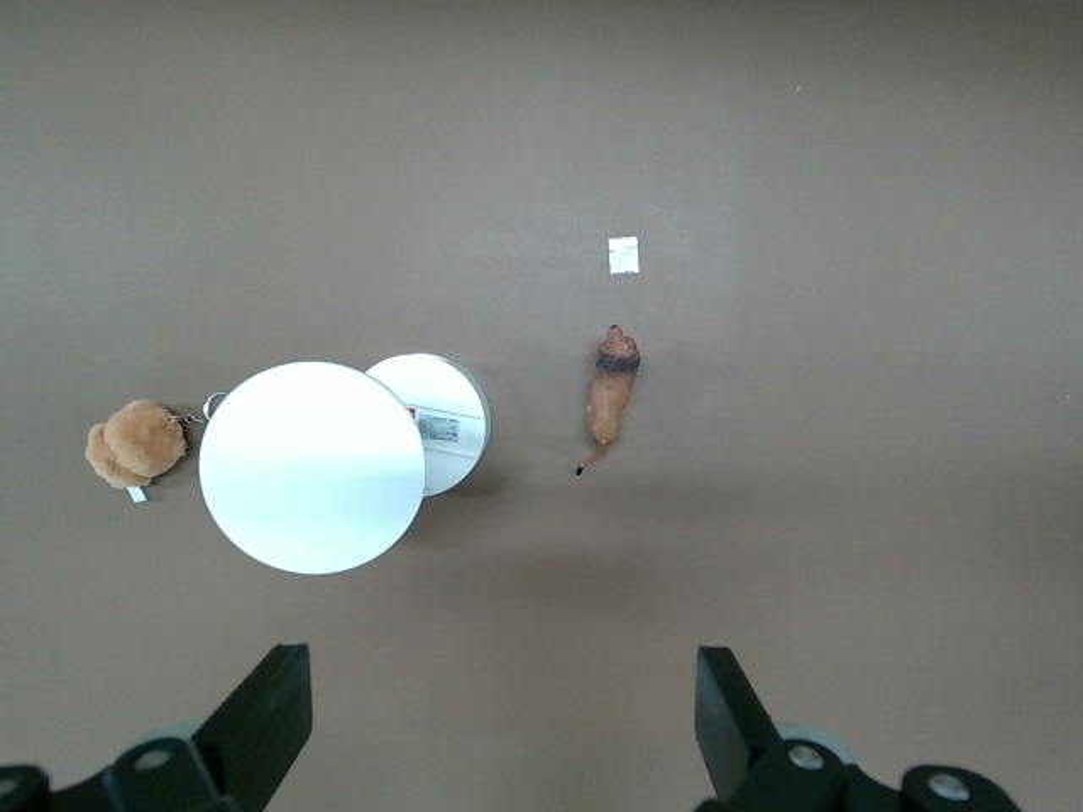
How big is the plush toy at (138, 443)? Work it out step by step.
Physical size ≈ 7.4 cm
Opposite edges: (97, 471), (176, 418)
Size in the image = sqrt((176 - 97)^2 + (471 - 418)^2) = 95 px
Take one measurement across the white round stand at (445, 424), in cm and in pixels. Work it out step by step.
Physical size ≈ 10.5 cm
Opposite edges: (412, 354), (468, 472)
Size in the image = sqrt((468 - 412)^2 + (472 - 354)^2) = 131 px
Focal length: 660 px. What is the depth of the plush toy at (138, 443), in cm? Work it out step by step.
Depth = focal length * physical size / size in the image = 660 * 7.4 / 95 = 51.4 cm
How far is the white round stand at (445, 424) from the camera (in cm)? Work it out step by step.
Depth = focal length * physical size / size in the image = 660 * 10.5 / 131 = 52.9 cm
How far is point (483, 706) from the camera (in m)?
0.592
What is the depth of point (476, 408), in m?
0.533
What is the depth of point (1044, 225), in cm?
53.7
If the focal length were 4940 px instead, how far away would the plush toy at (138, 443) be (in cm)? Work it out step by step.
Depth = focal length * physical size / size in the image = 4940 * 7.4 / 95 = 384.8 cm
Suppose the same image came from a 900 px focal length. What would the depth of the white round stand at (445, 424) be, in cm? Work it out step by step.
Depth = focal length * physical size / size in the image = 900 * 10.5 / 131 = 72.1 cm
